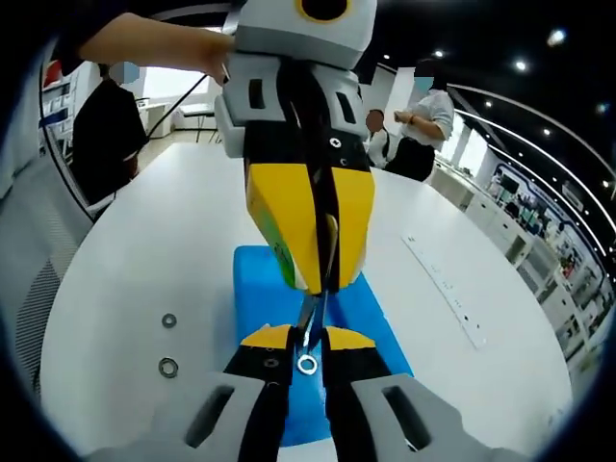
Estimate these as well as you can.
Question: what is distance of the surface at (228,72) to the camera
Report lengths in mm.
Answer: 74 millimeters

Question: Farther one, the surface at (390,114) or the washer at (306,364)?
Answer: The surface at (390,114)

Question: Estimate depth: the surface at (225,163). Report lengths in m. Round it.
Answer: 0.48 meters

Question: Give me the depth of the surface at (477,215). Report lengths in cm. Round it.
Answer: 185 centimeters

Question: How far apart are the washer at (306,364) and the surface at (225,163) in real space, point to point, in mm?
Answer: 492 millimeters

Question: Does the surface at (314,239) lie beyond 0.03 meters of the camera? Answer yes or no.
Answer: Yes

